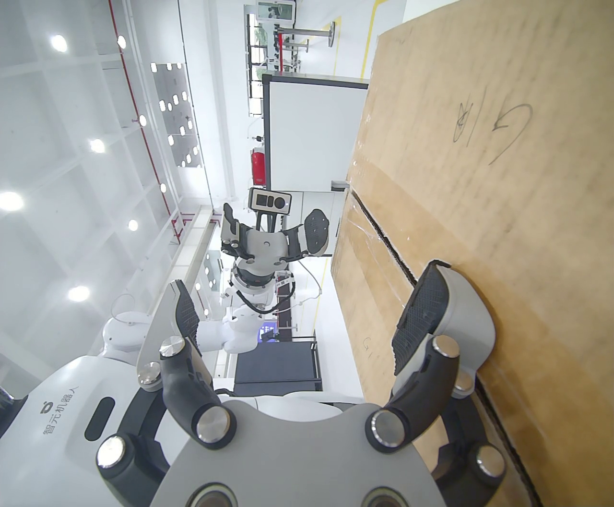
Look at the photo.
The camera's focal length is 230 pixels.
Q1. I'm wondering how far the spot at 146,229 is from the spot at 67,285. Give it in metres.
A1. 1.93

Q2. Are the camera and the spot at 323,366 separated by more than 4 metres? Yes or no?
A2. No.

Q3. how far away is the spot at 67,285 from the camera in this shot
Give it in metres.
A3. 3.42

Q4. how far away is the spot at 290,365 from the spot at 119,170
Give it in metres.
A4. 4.88

